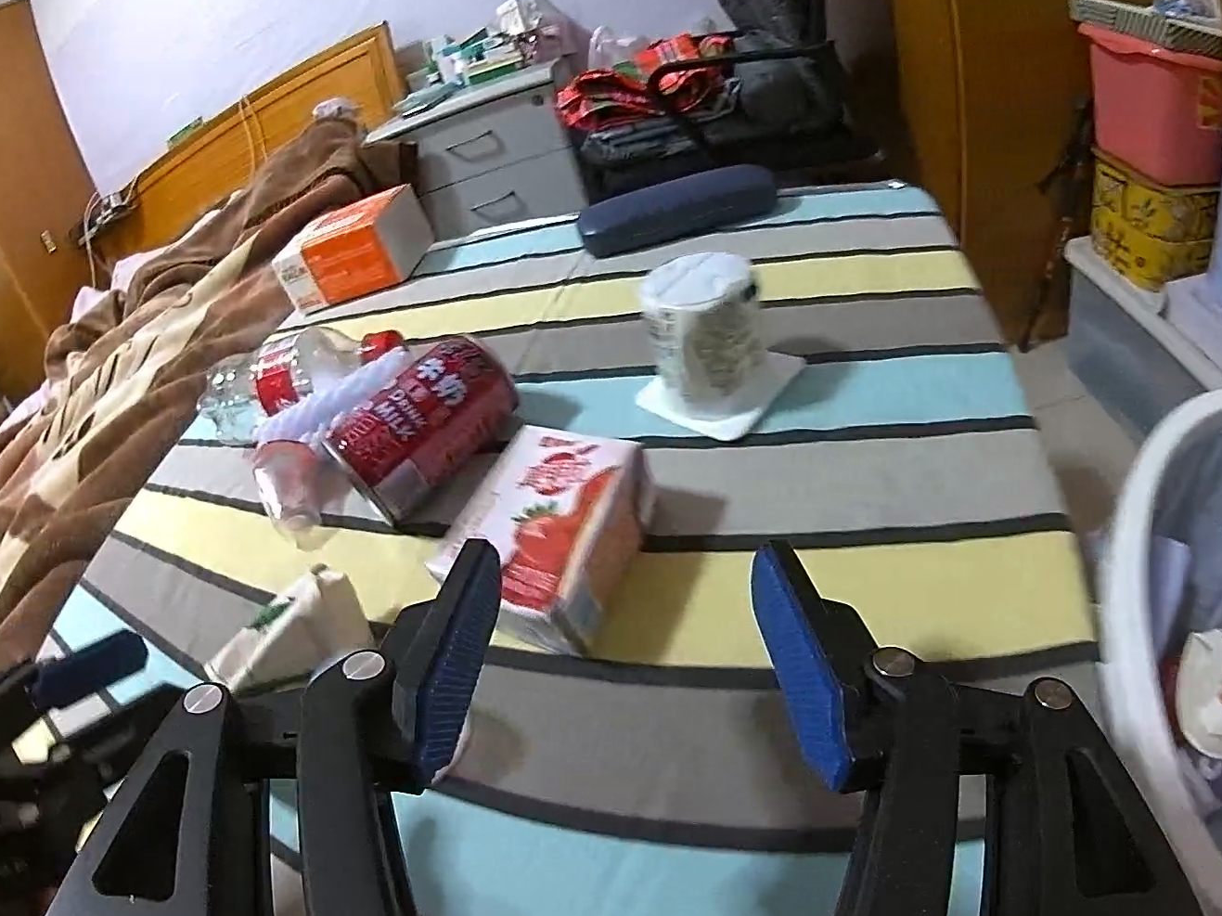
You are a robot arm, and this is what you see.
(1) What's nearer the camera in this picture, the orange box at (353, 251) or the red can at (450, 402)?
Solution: Going with the red can.
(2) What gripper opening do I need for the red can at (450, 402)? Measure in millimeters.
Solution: That'd be about 47 millimeters.
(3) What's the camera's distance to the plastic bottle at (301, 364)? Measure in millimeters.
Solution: It's about 291 millimeters away.
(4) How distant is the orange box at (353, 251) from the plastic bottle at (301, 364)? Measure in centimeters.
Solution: About 18.9 centimeters.
